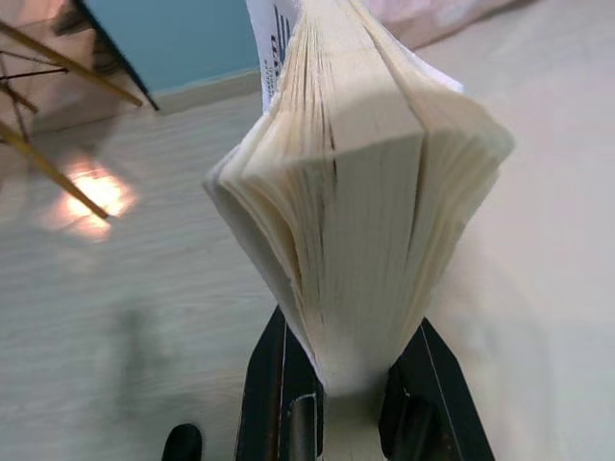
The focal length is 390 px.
What depth would a depth sensor at the camera report for the spot at (131, 423)? Roughly is fine. Spell it out. seventy-seven centimetres
Estimate the distance between the camera and the spot at (335, 306). Roughly is fine. Spell it out. six centimetres
Please determine whether the spot at (219, 278) is closer to the camera than the spot at (159, 119). yep
